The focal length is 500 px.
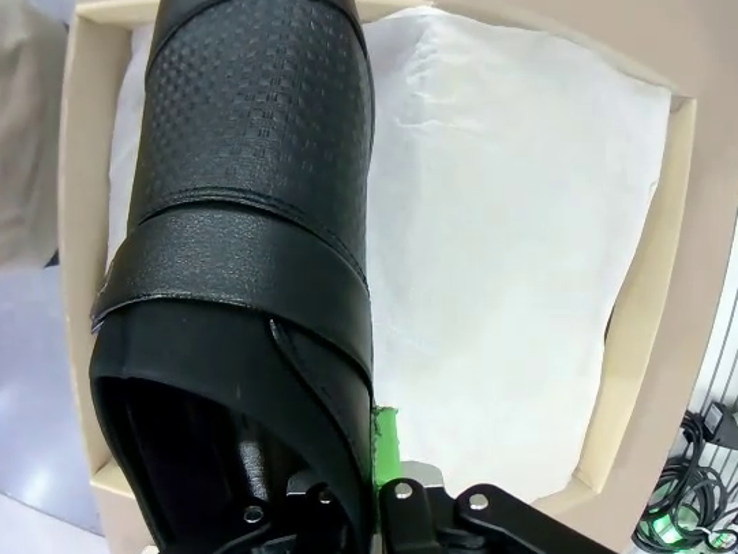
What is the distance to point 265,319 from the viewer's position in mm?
89

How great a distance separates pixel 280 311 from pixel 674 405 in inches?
15.07

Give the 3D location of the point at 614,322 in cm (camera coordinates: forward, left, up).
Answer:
(34.4, -18.5, -3.4)

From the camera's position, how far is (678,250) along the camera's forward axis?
1.053 feet

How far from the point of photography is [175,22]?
0.366 feet

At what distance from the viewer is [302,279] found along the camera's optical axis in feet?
0.315

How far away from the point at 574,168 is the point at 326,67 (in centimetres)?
17.8

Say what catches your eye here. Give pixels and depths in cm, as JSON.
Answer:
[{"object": "shoe", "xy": [244, 188], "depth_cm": 9.9}]

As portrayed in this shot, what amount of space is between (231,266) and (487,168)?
0.561ft

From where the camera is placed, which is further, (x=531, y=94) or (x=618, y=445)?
(x=618, y=445)

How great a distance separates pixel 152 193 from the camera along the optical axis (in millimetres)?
103

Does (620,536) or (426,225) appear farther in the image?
(620,536)

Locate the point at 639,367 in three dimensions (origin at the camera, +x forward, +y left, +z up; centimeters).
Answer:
(34.6, -21.1, -7.0)

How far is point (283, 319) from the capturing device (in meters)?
0.089

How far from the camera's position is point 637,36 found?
29.0cm

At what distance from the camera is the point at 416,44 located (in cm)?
22.4

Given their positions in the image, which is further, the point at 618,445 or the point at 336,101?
the point at 618,445

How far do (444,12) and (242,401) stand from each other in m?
0.202
